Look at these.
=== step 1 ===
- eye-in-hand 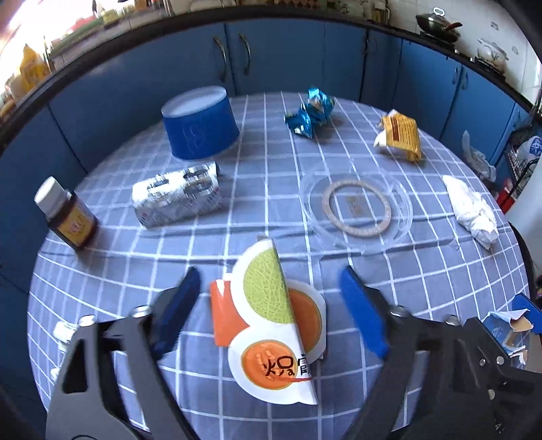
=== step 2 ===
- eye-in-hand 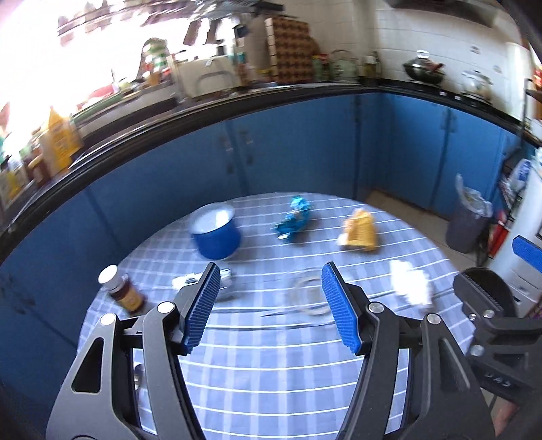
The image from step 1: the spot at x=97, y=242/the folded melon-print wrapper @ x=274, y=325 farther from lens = The spot at x=97, y=242.
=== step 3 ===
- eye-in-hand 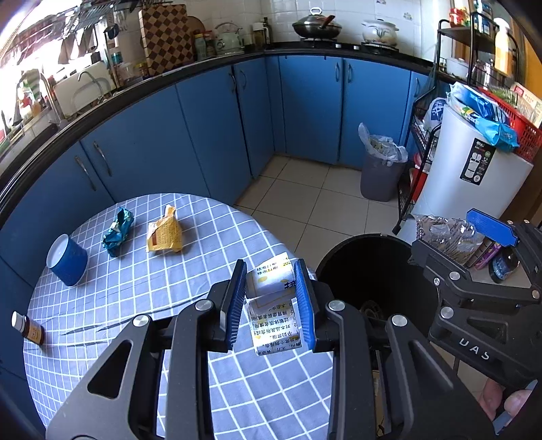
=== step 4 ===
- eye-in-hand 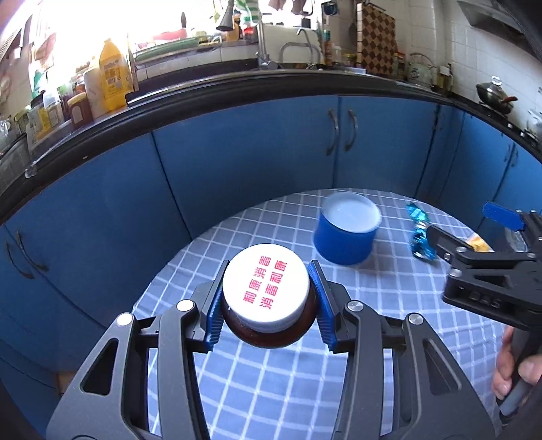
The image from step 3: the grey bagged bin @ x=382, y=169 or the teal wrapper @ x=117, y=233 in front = The teal wrapper.
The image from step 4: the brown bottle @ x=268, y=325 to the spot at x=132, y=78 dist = 80 cm.
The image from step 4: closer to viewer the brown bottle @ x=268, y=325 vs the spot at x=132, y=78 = The brown bottle @ x=268, y=325.
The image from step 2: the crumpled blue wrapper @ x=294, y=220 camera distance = 31 cm.
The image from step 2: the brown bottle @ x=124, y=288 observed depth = 22 cm.
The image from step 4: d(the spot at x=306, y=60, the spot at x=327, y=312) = 97 cm.
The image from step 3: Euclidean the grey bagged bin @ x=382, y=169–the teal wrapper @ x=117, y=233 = 111 cm.
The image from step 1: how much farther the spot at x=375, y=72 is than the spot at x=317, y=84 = 21 cm.
